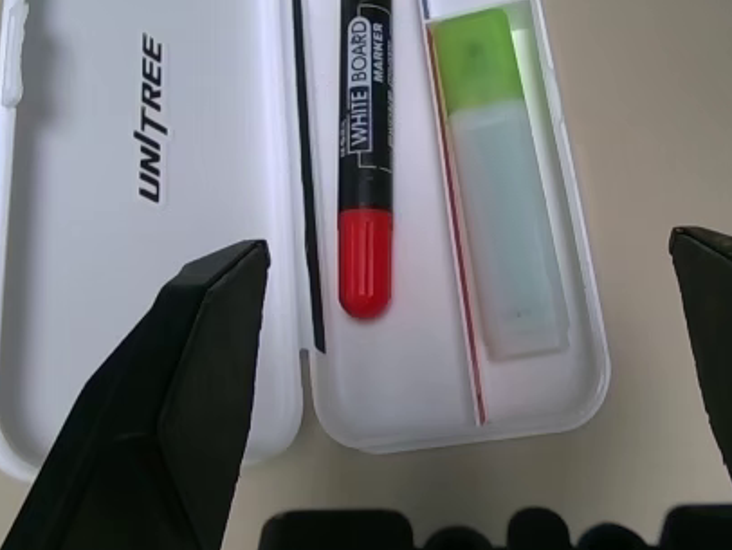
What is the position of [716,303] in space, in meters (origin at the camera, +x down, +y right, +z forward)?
(0.004, 0.050, 0.099)

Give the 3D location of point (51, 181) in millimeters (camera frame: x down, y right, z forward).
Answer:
(-24, -79, 183)

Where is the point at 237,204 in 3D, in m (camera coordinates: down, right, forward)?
(-0.022, -0.039, 0.222)

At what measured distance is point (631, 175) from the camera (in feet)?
0.700

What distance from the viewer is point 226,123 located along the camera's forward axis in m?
0.228

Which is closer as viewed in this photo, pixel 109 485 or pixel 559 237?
pixel 109 485

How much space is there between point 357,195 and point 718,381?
14.2 centimetres

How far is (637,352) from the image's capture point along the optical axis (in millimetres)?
201

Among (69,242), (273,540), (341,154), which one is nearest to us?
(273,540)

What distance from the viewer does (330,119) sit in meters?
0.243

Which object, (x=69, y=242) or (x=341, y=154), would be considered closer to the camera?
(x=69, y=242)

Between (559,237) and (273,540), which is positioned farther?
(559,237)

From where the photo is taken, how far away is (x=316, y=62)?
25.2cm

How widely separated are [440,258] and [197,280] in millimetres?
129

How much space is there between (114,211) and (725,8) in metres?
0.196

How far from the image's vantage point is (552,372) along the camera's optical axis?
0.206 meters

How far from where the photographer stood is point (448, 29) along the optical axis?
0.761ft

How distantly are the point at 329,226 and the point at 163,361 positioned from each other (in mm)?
146

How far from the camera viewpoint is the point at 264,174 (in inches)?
9.15

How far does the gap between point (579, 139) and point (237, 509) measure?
6.15 inches

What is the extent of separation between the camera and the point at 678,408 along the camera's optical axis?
0.637ft

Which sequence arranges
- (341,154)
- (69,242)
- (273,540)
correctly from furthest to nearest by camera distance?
(341,154) → (69,242) → (273,540)
